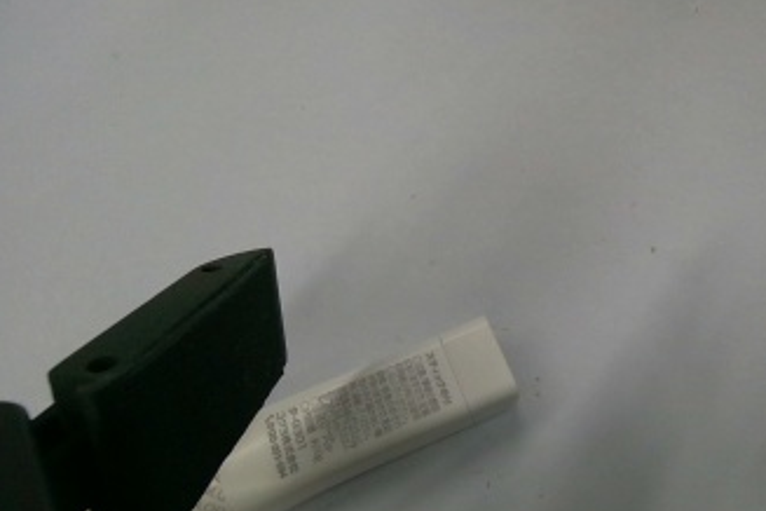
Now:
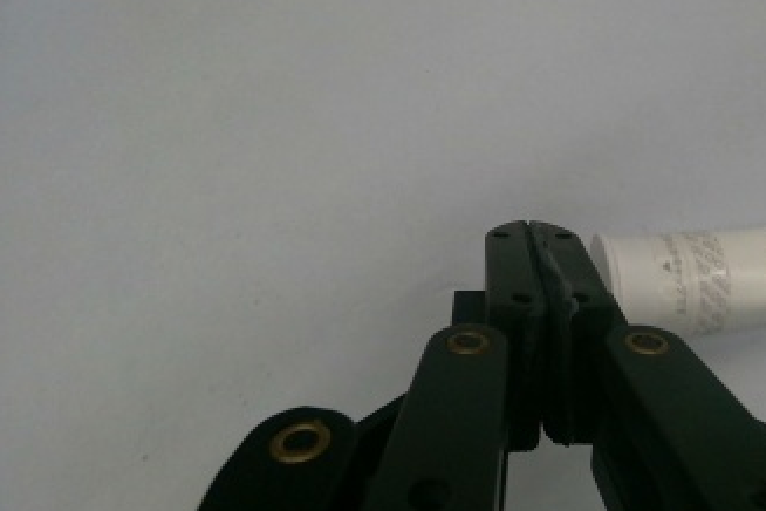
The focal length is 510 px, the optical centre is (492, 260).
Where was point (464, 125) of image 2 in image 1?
[20, 345]
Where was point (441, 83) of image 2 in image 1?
out of view
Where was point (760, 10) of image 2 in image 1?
[319, 143]
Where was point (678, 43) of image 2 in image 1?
[242, 196]
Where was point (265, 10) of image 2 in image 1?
out of view
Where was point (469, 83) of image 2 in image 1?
[25, 294]
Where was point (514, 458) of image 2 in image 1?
out of view
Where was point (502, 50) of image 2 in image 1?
[63, 247]
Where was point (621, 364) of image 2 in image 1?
on the gripper
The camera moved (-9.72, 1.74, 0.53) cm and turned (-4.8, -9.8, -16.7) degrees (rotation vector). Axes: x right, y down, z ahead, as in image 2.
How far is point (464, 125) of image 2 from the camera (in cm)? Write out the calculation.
In image 1: (20, 345)
Lens distortion: small
With the camera's turn undone = (20, 345) rotated by (4.8, 9.8, 16.7) degrees = (162, 185)
Shift in x = 162 - 464 = -302 px
Pixels from centre = 162 - 492 = -330 px
Depth = (focal length * move right - pixels from centre * move ahead) / shift = (510 * (-9.72) - (-330) * 0.53) / (-302) = (-4957.2 - (-174.9)) / (-302) = -4782.3 / (-302) = 15.8 cm
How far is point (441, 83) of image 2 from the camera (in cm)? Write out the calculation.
In image 1: out of view, so can't triangulate
Estimated depth ~ 16.2 cm
